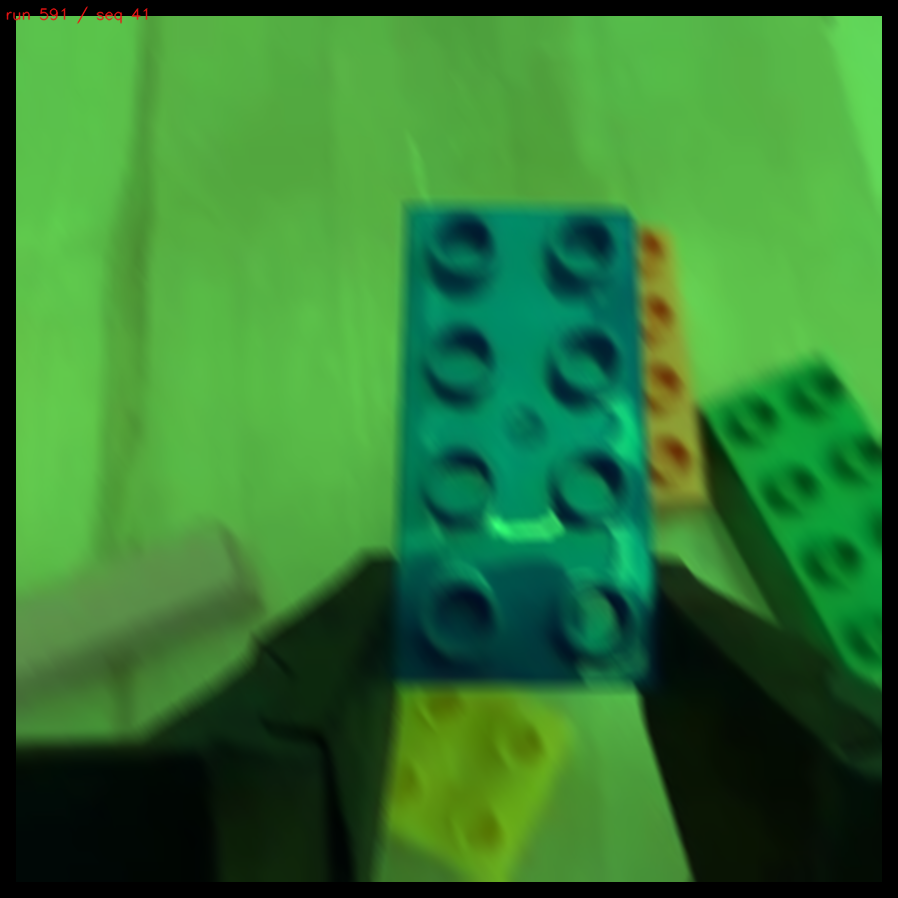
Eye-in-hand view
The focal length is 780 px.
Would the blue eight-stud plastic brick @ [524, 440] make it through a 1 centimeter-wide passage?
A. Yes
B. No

B

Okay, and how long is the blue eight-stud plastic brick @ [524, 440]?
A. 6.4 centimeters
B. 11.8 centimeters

A

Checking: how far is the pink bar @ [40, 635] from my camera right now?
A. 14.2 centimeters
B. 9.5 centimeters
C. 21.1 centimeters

A

